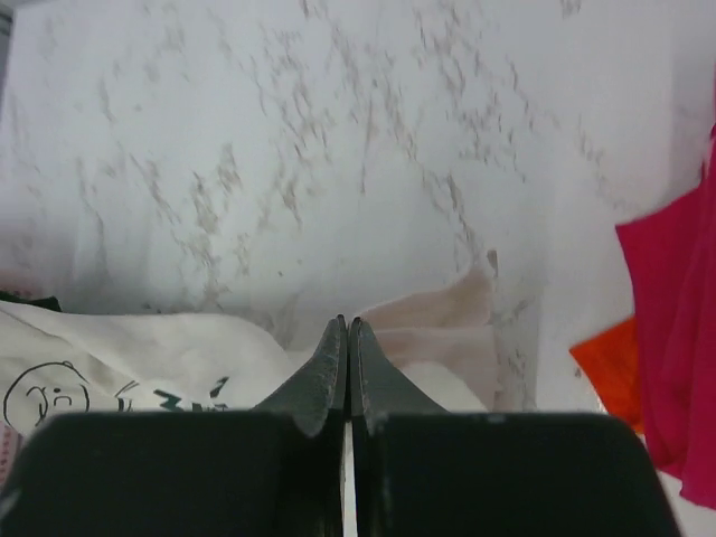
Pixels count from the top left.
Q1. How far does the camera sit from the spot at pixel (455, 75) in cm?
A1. About 34.4cm

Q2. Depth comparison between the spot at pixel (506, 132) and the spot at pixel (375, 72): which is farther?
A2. The spot at pixel (375, 72)

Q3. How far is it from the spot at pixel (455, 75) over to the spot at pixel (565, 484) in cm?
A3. About 36.2cm

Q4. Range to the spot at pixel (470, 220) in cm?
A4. About 32.9cm

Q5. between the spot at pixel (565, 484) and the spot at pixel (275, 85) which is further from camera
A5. The spot at pixel (275, 85)

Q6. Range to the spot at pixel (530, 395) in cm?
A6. About 30.2cm

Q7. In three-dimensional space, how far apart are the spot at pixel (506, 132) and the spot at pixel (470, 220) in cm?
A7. About 7.0cm

